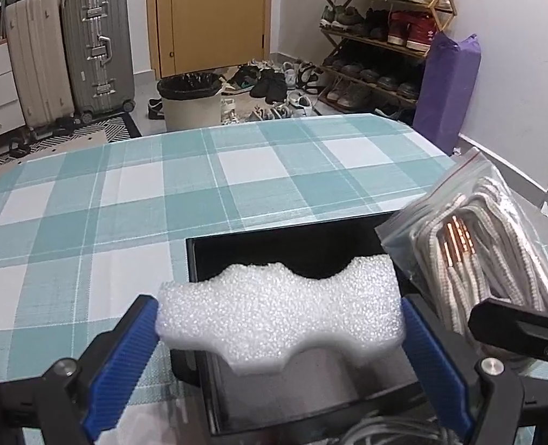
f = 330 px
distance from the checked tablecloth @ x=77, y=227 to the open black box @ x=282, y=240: 230 millimeters
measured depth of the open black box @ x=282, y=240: 214 millimeters
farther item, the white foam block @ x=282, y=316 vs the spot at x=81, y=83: the spot at x=81, y=83
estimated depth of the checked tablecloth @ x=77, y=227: 304 millimeters
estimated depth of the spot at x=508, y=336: 102 millimeters
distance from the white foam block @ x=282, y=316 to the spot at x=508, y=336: 91 millimeters
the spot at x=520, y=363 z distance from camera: 106 millimeters
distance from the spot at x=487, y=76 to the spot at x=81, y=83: 1960 millimeters
